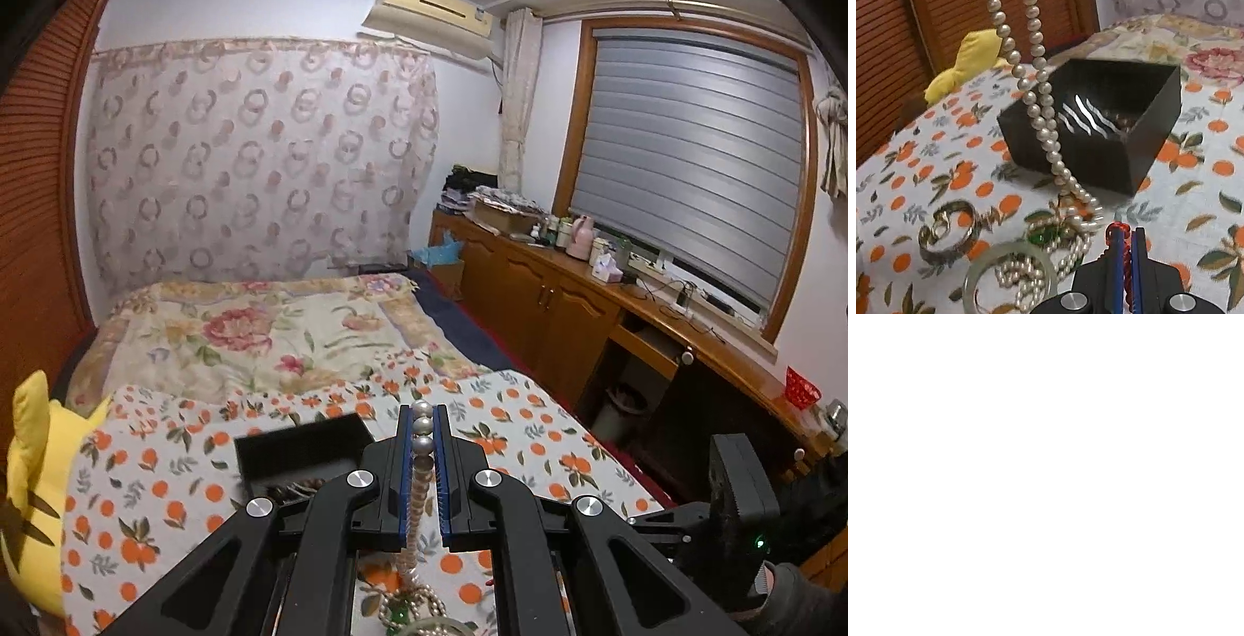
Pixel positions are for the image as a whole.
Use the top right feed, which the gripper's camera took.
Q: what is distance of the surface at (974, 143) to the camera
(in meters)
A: About 0.380 m.
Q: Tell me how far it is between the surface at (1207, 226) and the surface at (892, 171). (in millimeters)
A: ~368 mm
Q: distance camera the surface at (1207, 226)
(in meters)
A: Looks like 0.206 m.
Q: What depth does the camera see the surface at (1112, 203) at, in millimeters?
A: It's roughly 251 mm from the lens.
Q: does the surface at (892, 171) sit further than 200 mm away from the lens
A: yes
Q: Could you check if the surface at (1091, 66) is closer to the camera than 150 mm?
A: no
